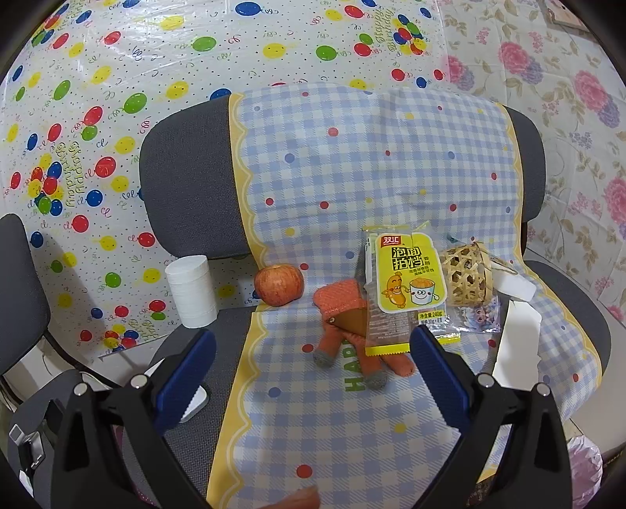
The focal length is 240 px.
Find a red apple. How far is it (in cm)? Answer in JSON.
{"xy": [279, 285], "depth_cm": 37.5}
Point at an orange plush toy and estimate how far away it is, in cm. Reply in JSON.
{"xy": [340, 303], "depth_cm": 35.7}
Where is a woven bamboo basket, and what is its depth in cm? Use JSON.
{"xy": [466, 266], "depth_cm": 25.8}
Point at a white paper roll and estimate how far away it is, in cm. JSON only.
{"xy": [187, 274], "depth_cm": 32.9}
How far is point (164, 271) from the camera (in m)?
0.50
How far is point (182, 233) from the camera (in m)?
0.36
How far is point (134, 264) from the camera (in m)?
0.46
